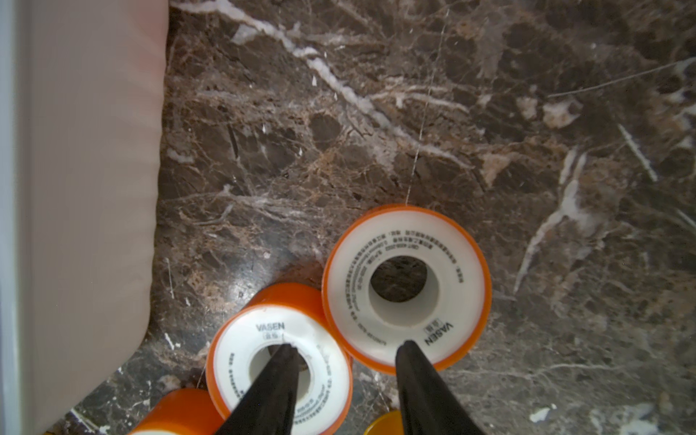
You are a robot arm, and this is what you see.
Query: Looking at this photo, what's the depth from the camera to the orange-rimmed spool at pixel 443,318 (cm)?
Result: Roughly 11.1 cm
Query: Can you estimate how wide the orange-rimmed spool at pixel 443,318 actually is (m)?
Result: Roughly 0.074 m
